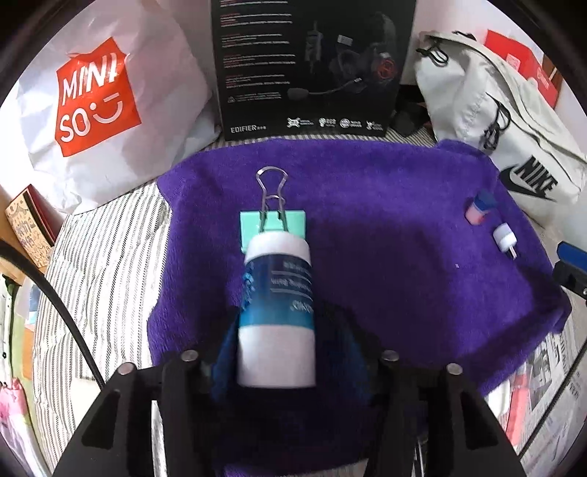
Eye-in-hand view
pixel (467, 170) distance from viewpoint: 188 mm
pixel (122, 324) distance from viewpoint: 122 mm
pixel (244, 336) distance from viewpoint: 92 mm
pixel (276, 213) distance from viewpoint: 140 mm
